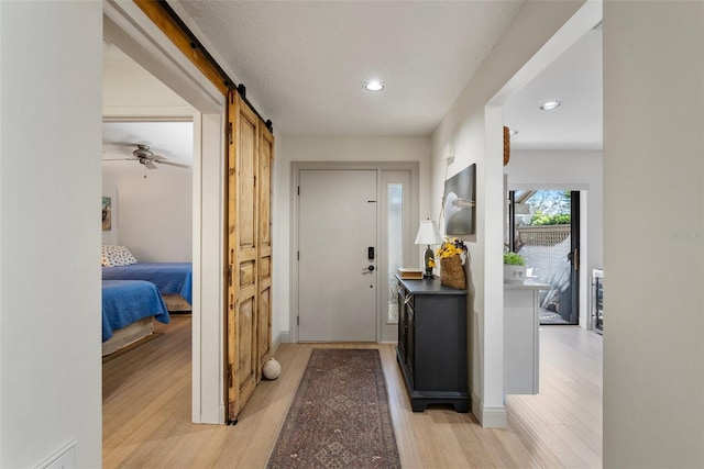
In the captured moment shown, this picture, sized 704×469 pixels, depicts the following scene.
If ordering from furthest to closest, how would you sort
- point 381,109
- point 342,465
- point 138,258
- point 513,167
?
point 138,258 > point 513,167 > point 381,109 > point 342,465

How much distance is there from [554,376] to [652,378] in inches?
100

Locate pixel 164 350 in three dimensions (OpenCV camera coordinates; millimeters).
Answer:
(-2102, 1307, 3926)

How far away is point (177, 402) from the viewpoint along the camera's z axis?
2674 millimetres

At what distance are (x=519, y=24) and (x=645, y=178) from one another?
1.23 m

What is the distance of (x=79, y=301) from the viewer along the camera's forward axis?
43.2 inches

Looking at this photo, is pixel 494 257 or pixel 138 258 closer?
pixel 494 257

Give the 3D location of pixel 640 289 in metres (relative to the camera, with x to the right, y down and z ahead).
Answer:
(0.87, 0.17, 1.05)

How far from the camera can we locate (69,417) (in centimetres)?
105

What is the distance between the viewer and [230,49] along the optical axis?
2219 mm

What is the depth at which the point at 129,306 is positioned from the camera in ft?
13.0

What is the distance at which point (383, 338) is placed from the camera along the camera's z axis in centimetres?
418

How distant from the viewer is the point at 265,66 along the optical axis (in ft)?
8.00

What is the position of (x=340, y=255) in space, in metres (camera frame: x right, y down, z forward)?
(-0.14, 0.25, 4.20)

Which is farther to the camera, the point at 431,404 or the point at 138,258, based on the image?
the point at 138,258

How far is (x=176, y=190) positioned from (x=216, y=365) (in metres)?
5.10

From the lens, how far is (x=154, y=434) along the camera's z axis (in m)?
2.25

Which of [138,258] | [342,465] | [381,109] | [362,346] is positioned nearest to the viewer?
[342,465]

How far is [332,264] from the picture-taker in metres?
4.19

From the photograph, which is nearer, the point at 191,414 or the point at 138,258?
the point at 191,414

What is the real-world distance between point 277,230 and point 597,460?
10.9 ft

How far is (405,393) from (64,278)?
2494 mm

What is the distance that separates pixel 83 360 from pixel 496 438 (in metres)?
2.26
